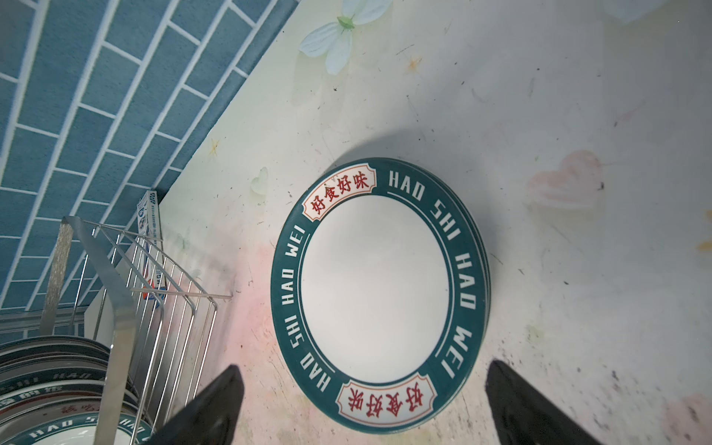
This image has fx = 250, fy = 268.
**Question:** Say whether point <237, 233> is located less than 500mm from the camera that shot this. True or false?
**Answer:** true

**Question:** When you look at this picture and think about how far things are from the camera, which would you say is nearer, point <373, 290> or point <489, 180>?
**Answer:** point <489, 180>

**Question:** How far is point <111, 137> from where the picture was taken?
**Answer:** 373mm

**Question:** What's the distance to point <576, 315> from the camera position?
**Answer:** 142mm

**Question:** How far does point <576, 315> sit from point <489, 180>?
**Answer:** 90mm

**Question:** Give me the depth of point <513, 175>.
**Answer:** 166mm

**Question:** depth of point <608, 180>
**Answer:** 141mm

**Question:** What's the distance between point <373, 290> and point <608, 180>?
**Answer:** 162mm

